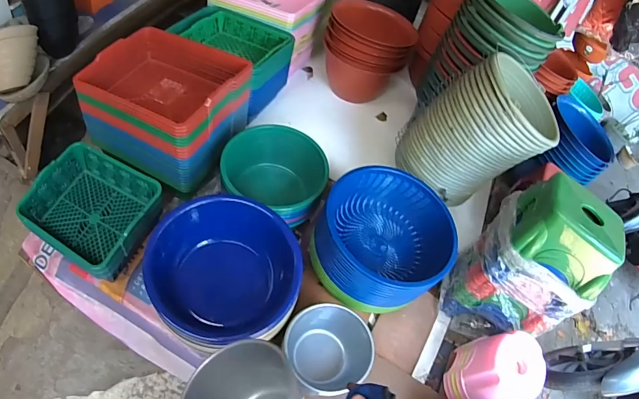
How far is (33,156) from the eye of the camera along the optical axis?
1.284 m

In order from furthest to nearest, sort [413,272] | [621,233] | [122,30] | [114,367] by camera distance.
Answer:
[122,30]
[114,367]
[413,272]
[621,233]

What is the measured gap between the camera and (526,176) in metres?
1.219

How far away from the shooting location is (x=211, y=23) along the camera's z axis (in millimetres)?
1185

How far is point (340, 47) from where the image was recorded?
1238mm

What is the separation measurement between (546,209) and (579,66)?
1.235 meters

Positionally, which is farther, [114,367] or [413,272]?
[114,367]

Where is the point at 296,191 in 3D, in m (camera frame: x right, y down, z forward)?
(-0.063, -0.023, 1.104)

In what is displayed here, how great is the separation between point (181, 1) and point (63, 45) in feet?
2.614

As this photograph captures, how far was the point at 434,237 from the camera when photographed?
93.9 cm

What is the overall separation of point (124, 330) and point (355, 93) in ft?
3.579

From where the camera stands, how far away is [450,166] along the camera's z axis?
0.939 meters

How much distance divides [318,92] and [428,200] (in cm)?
68.2

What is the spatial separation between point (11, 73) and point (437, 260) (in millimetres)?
1419

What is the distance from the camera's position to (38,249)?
2.991 ft

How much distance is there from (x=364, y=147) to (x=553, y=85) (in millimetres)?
713

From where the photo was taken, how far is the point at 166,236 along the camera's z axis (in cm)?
74.7

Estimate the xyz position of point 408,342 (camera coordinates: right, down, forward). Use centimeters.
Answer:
(24.6, 37.8, 101.4)

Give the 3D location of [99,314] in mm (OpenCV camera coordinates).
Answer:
(-581, 290, 914)

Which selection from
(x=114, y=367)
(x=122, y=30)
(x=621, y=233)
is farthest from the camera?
(x=122, y=30)

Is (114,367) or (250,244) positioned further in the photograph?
(114,367)

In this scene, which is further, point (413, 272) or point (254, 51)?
point (254, 51)

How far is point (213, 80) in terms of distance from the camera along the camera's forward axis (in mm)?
1007
